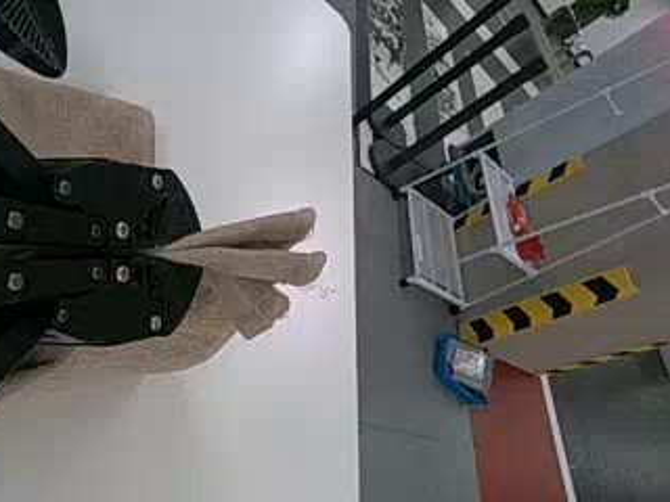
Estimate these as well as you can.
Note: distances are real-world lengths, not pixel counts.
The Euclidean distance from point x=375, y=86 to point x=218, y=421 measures 2.62m.
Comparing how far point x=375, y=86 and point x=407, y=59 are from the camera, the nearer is point x=375, y=86.
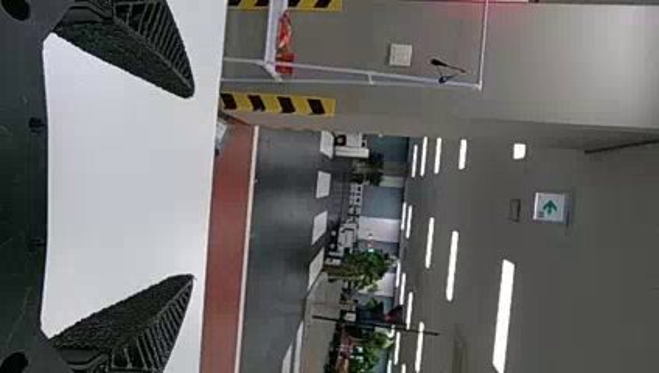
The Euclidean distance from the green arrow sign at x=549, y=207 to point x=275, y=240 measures 2.94m.
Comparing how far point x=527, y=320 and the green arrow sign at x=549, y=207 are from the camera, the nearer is the green arrow sign at x=549, y=207.
